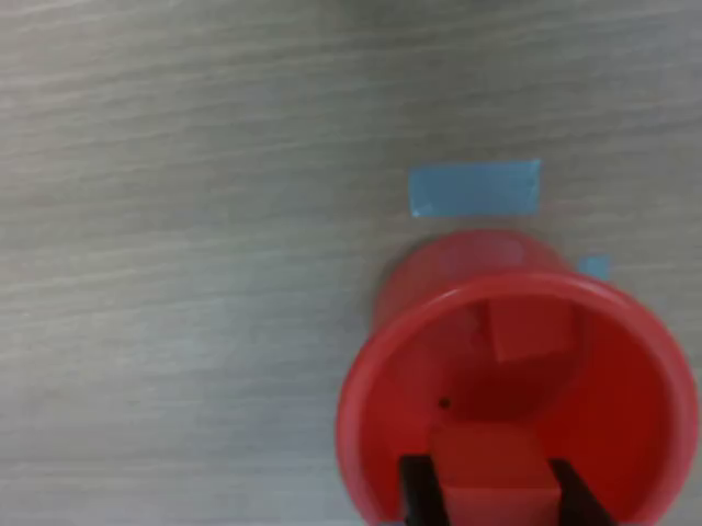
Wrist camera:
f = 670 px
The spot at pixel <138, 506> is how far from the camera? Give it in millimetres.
281 mm
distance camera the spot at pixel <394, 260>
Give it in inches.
9.5 in
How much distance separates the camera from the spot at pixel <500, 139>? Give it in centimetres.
22.6 cm
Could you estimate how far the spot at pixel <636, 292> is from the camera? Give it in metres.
0.241 m
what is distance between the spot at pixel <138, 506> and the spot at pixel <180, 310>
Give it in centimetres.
9.2 cm
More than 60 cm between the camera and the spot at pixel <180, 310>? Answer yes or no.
no
